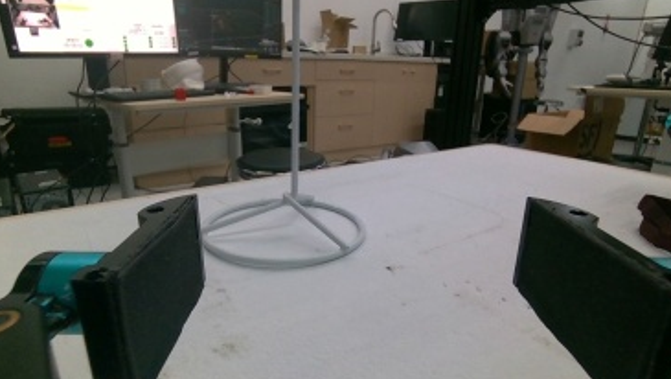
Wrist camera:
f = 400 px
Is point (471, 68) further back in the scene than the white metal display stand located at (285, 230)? yep
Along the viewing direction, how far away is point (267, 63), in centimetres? 271.9
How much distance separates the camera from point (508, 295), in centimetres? 25.4
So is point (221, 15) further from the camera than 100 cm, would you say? yep
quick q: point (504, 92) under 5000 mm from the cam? yep
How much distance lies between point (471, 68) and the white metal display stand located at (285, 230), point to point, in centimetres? 143.6
